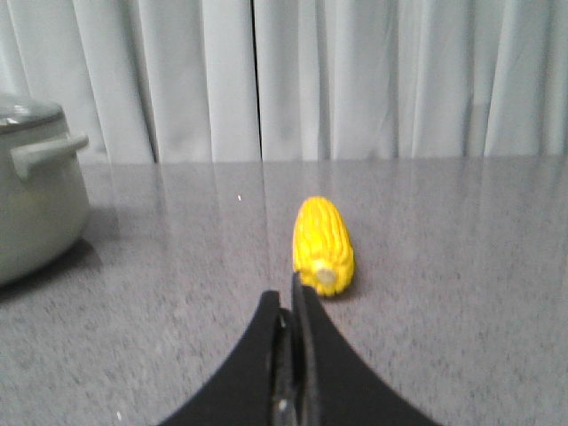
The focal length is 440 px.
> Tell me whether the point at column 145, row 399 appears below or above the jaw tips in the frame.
The point at column 145, row 399 appears below the jaw tips in the frame.
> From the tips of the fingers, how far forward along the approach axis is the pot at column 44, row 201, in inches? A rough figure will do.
Roughly 11 inches.
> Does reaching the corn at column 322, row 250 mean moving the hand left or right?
Right.
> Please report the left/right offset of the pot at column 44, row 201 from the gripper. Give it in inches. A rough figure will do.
8 inches to the left.
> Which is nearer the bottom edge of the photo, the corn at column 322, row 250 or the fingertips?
The fingertips are closer to the bottom edge than the corn at column 322, row 250.
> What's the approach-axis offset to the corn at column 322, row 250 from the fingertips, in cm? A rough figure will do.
Roughly 21 centimetres.
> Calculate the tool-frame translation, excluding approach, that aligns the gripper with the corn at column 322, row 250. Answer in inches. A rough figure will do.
1 inch to the right, 3 inches down.
